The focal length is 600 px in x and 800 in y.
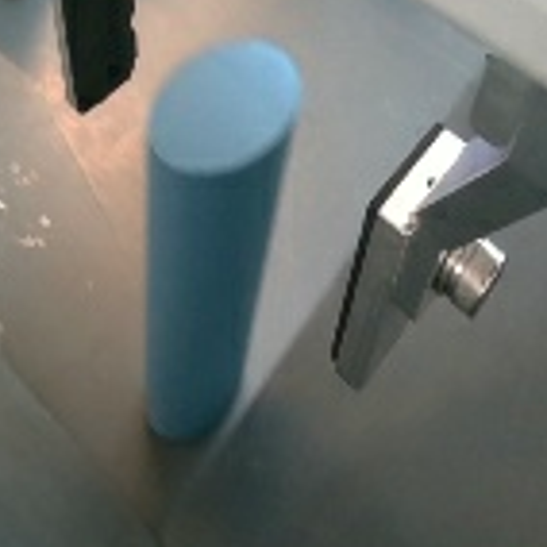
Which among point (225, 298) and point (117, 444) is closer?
point (225, 298)

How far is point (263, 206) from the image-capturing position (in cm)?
14.9

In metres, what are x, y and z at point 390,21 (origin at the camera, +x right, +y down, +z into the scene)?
(0.063, -0.104, 0.347)

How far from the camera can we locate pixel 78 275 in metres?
0.235

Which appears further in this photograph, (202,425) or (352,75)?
(352,75)

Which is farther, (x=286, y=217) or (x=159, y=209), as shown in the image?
(x=286, y=217)

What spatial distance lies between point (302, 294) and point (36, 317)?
10.6cm

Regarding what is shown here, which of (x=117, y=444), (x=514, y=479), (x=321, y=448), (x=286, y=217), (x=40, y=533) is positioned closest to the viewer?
(x=514, y=479)

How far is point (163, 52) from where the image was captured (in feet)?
1.004

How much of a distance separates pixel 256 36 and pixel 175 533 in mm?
211

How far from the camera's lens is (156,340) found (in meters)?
0.179

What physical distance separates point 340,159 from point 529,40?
219mm

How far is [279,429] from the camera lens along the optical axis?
0.621 feet

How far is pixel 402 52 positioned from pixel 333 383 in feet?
0.624

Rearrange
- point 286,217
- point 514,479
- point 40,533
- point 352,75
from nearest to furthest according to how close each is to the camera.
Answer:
point 514,479 → point 40,533 → point 286,217 → point 352,75

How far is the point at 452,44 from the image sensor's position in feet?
1.133

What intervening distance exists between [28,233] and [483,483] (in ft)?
0.612

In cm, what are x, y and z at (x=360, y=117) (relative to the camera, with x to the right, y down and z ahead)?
(4.1, -5.7, 30.5)

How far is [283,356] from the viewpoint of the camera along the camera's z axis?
221 mm

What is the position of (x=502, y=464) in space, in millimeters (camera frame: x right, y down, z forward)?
(48, 30, 133)

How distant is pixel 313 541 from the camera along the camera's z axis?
0.480 ft

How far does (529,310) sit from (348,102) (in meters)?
0.164

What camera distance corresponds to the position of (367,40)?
1.100ft
